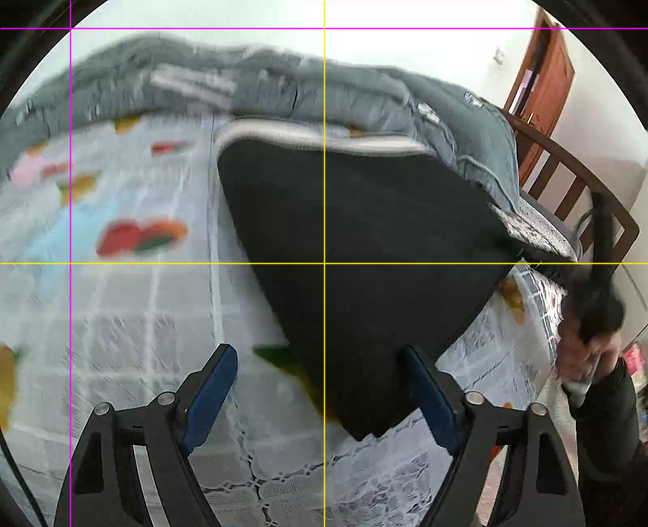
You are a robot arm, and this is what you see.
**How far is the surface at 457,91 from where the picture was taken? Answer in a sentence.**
The camera sees the surface at 457,91 at a depth of 20.2 in.

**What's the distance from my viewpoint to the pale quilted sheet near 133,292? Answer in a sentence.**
From where the picture was taken, the pale quilted sheet near 133,292 is about 4.9 in away.

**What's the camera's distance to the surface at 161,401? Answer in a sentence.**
The surface at 161,401 sits 2.6 in from the camera.

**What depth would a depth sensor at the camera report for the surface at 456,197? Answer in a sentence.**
Measured from the camera, the surface at 456,197 is 9.2 in away.

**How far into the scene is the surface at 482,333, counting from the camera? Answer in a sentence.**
The distance between the lens and the surface at 482,333 is 7.4 in.

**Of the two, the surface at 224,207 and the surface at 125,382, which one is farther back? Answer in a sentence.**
Of the surface at 224,207 and the surface at 125,382, the one farther from the camera is the surface at 224,207.

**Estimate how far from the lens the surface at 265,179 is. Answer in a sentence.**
The camera depth at the surface at 265,179 is 7.0 in.

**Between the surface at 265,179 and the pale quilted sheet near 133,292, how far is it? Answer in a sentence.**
In the real scene, the pale quilted sheet near 133,292 and the surface at 265,179 are separated by 4.9 in, point to point.

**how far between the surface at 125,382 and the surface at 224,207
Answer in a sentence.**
Taking depth into account, the surface at 125,382 and the surface at 224,207 are 6.5 in apart.

